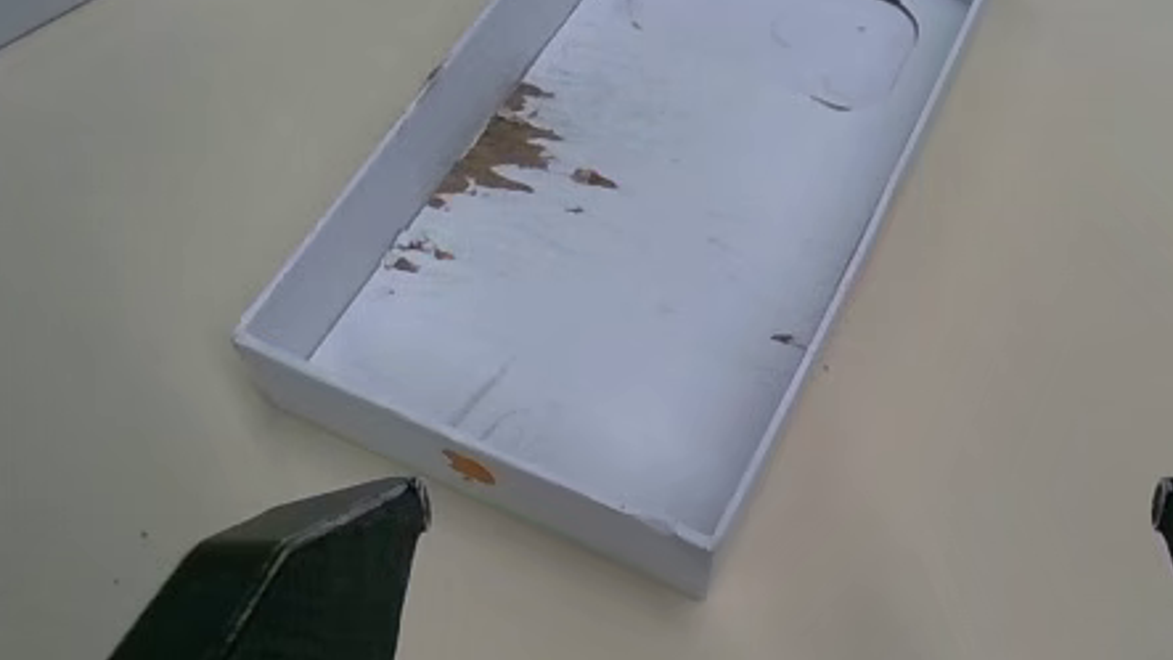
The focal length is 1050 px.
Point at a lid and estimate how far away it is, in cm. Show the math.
Location: (634, 184)
Opposite edges: (436, 72), (855, 270)
Span in pixels = sqrt((855 - 436)**2 + (270 - 72)**2) = 463 px
Actual span ~ 9.9 cm
Distance from the camera = focal length * actual span / span in pixels = 1050 * 9.9 / 463 = 22.5 cm
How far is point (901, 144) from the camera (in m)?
0.25
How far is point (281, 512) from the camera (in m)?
0.08
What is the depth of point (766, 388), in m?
0.22
